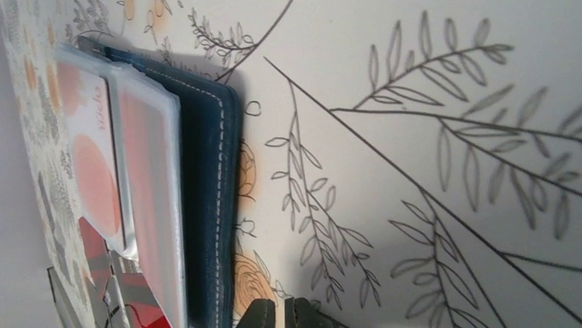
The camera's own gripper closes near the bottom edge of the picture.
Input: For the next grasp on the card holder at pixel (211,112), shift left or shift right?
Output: left
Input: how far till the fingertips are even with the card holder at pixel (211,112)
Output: around 27 mm
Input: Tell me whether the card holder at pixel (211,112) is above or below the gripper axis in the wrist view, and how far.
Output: up by 47 mm
